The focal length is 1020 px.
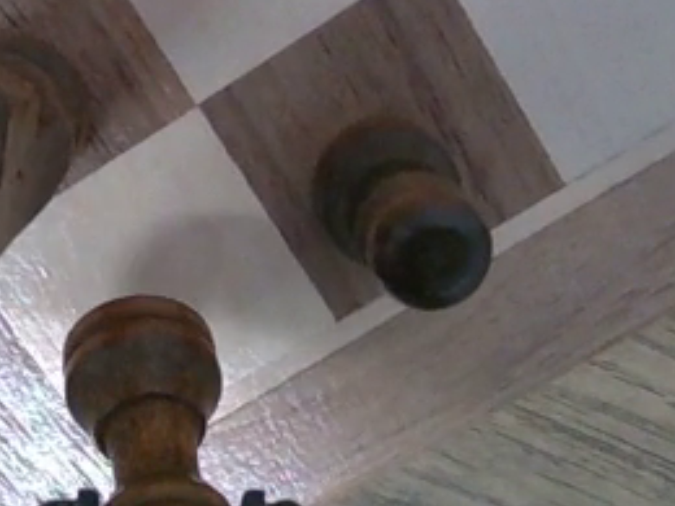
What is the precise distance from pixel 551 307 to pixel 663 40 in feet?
0.11

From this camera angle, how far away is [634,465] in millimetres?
163

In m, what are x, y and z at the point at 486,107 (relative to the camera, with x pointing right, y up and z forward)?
(0.016, 0.016, 0.117)

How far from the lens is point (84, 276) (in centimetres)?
11.6

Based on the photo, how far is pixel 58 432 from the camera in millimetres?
121

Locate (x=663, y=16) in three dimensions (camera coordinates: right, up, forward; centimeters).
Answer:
(3.5, 2.6, 11.7)

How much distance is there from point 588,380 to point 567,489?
0.70 inches

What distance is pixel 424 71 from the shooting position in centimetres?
11.5

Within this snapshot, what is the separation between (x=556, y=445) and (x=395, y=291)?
0.07 metres

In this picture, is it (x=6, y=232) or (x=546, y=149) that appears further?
(x=546, y=149)

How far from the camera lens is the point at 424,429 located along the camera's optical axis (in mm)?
128

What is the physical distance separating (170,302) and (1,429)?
0.096 feet

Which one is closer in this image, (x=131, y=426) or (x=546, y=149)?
(x=131, y=426)

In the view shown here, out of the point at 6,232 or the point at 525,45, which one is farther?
the point at 525,45

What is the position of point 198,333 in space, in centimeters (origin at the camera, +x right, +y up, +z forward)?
(-1.5, -0.9, 10.7)

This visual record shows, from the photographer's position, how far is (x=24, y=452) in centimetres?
12.1

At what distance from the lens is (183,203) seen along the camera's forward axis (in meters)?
0.12

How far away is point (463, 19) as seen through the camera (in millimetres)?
113

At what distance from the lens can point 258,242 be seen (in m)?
0.12

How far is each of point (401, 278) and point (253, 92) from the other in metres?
0.03
